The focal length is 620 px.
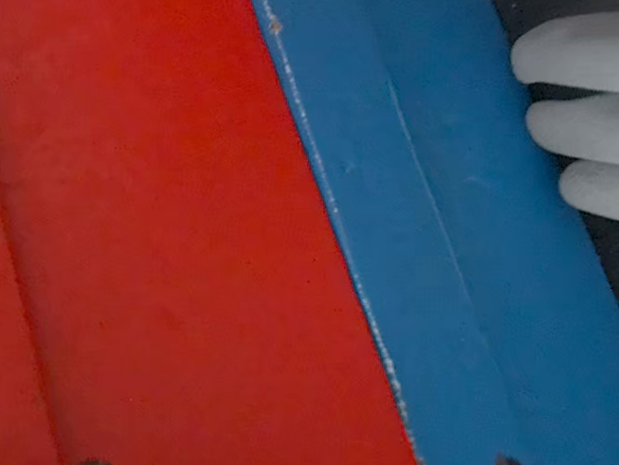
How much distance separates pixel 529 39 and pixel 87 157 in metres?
0.164

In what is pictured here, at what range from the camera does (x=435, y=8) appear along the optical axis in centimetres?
22.1

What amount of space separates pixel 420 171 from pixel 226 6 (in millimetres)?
74

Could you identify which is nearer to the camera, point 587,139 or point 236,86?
point 236,86

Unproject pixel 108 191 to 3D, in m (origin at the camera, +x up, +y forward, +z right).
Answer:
(0.009, 0.134, -0.044)

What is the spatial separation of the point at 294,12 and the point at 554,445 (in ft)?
0.463

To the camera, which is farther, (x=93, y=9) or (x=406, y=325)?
(x=406, y=325)

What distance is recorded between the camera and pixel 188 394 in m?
0.133

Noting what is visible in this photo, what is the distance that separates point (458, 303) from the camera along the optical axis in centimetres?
18.4

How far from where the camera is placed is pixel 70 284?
125 millimetres

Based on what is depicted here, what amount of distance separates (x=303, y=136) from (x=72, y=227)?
0.067 meters

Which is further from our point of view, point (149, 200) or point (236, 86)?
point (236, 86)

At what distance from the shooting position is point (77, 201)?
0.130m

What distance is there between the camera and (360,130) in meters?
0.180

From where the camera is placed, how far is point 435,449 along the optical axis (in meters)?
0.165

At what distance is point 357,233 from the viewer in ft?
0.554

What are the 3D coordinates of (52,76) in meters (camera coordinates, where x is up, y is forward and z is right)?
(0.032, 0.133, -0.057)

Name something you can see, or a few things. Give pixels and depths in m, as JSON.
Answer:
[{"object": "red box", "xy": [112, 151], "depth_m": 0.137}]
